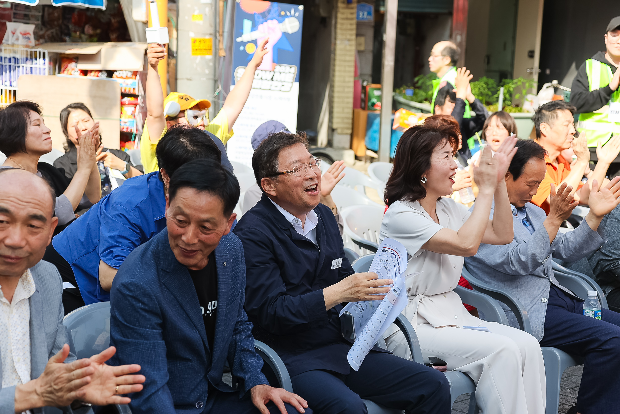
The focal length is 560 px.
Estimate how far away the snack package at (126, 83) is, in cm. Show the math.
Endpoints: (112, 76), (137, 76)
True size ≈ 30.6 cm
Size in pixels = 137 - 112 = 25 px
Distance = focal length · true size / size in pixels = 560 · 30.6 / 25 = 685.4 cm
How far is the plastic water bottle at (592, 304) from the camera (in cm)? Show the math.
Endpoints: (592, 289), (591, 317)
True size ≈ 16.4 cm
Size in pixels = √((592 - 591)² + (317 - 289)²) = 28 px
Distance = focal length · true size / size in pixels = 560 · 16.4 / 28 = 328.0 cm
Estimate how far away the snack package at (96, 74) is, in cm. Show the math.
Endpoints: (87, 72), (107, 74)
True size ≈ 25.0 cm
Size in pixels = √((107 - 87)² + (74 - 72)²) = 20 px
Distance = focal length · true size / size in pixels = 560 · 25.0 / 20 = 700.0 cm
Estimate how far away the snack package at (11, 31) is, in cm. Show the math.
Endpoints: (14, 22), (7, 44)
True size ≈ 26.8 cm
Size in pixels = √((14 - 7)² + (44 - 22)²) = 23 px
Distance = focal length · true size / size in pixels = 560 · 26.8 / 23 = 652.5 cm
